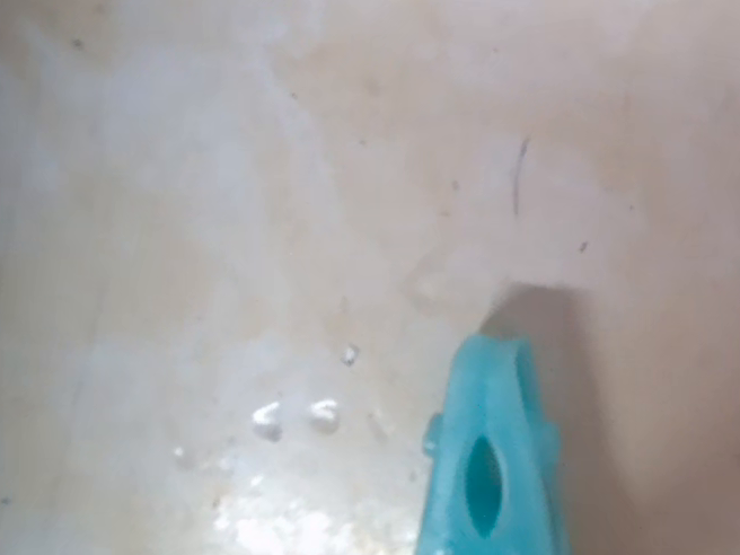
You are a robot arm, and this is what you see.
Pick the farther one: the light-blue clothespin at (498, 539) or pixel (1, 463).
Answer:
pixel (1, 463)
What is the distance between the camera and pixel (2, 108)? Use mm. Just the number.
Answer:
119
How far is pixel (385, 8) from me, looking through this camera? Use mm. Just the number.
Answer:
99
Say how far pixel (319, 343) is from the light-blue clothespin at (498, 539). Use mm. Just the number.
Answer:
34
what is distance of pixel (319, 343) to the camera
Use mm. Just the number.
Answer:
108
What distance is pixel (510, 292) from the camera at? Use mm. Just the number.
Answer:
98
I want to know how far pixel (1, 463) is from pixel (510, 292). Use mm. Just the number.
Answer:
79
